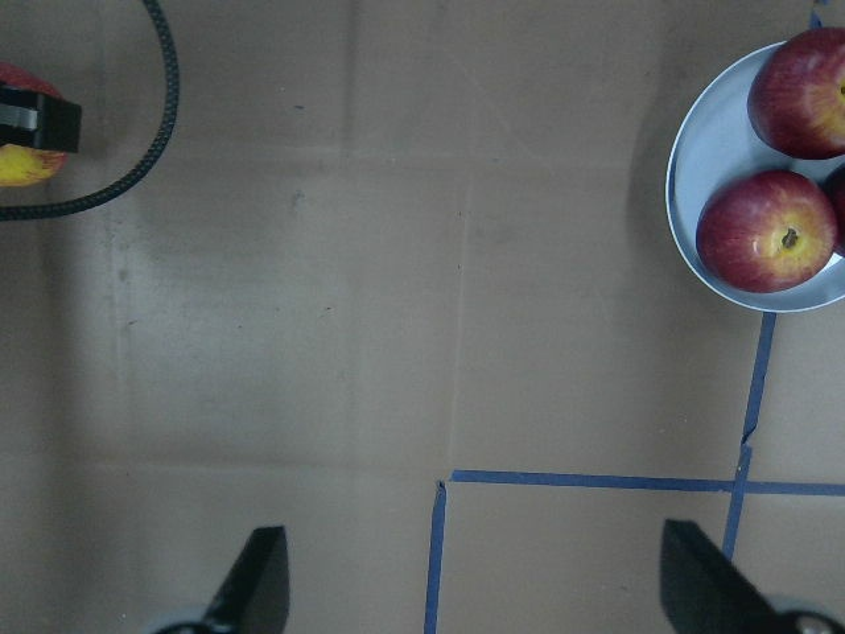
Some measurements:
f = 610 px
Operator: How far must I translate sideways so my jaws align with the dark apple at x=767, y=234, in millimeters? No need to be exact.
Robot: Right 198 millimetres.
Operator: How far back from the lens is the dark apple at x=767, y=234, in millimeters? No need to be exact.
Robot: 375 millimetres.
